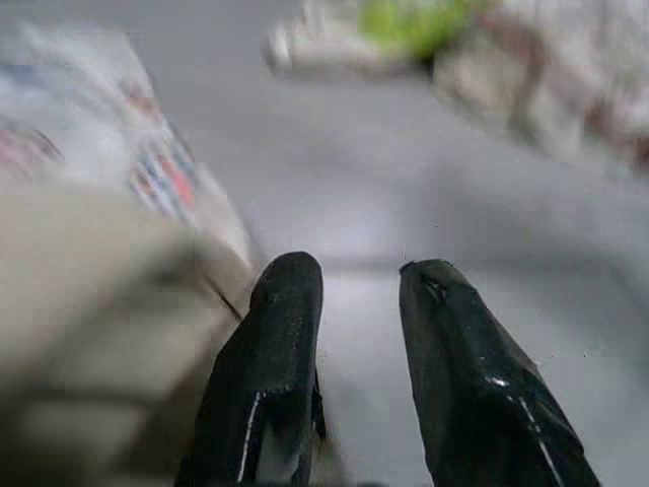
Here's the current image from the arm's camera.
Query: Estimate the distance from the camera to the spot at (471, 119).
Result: 374 mm.
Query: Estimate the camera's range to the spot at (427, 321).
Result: 77 mm.
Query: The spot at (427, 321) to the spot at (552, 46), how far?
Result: 410 mm.
